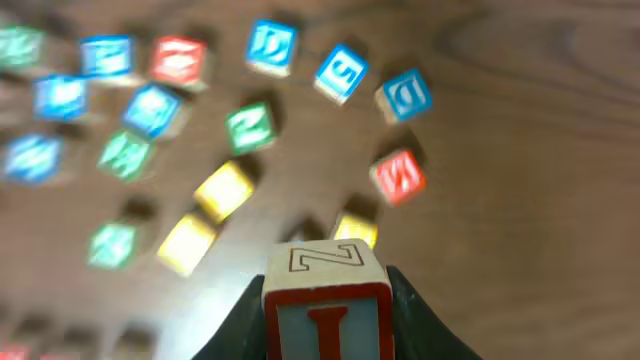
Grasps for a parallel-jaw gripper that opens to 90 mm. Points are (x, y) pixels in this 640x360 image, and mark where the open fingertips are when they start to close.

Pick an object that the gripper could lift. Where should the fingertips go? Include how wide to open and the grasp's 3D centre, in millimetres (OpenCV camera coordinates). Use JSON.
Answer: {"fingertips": [[165, 30], [228, 77]], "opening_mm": 63, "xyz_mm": [-97, -101, 263]}

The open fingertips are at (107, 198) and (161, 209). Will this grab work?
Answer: No

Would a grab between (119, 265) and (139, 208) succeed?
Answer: Yes

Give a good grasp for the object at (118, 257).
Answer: [[120, 280], [137, 193]]

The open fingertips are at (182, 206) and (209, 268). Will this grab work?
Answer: Yes

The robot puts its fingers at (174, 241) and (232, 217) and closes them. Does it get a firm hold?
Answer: No

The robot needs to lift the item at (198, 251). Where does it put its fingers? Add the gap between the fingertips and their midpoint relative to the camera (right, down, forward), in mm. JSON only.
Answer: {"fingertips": [[171, 218], [222, 255]], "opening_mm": 52, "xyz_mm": [-101, 50, 274]}

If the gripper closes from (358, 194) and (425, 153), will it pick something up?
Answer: Yes

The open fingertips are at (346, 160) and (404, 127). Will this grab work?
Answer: No

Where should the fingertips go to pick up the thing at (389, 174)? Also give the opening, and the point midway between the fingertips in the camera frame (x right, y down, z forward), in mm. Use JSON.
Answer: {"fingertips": [[363, 191], [420, 158]], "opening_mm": 55, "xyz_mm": [63, -3, 272]}

